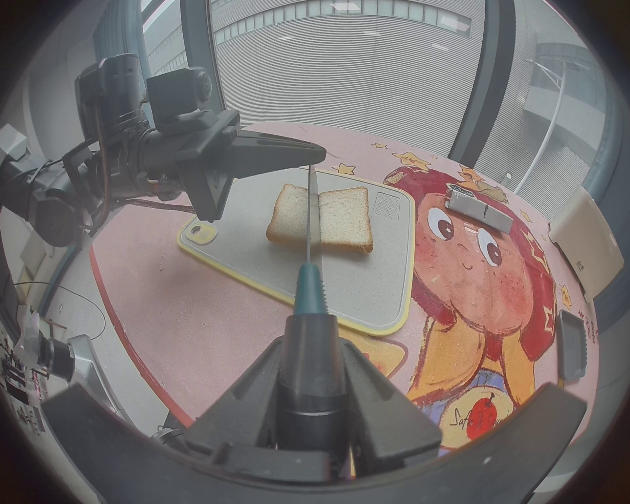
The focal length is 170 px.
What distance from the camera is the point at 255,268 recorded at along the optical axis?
0.487 ft

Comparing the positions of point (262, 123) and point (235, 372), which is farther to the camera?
point (262, 123)

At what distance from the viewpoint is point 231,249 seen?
0.161 metres

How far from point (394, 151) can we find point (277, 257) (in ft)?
1.121

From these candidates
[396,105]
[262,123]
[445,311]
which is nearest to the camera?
[445,311]

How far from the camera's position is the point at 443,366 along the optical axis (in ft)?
0.321

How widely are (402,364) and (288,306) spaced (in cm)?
9.9

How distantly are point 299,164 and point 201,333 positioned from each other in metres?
0.157

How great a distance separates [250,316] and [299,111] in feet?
3.512

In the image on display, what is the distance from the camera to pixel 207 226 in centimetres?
18.0

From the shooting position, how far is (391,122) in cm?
64.9

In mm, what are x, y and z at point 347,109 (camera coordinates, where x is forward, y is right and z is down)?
(689, 162, -710)

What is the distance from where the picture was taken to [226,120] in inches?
4.02

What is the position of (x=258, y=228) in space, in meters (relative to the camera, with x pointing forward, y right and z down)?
(0.176, -0.061, -0.025)

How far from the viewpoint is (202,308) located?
12.7 centimetres

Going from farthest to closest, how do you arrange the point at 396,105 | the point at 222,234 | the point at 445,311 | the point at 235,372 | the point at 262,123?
the point at 396,105
the point at 262,123
the point at 222,234
the point at 445,311
the point at 235,372

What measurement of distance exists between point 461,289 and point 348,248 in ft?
0.405

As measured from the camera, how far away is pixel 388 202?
20.5cm

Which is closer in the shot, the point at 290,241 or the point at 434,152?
the point at 290,241

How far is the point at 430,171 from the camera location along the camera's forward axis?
0.895 feet

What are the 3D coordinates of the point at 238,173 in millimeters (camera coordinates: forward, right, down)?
(118, -60, -61)

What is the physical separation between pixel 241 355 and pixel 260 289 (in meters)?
0.054

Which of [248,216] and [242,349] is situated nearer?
[242,349]
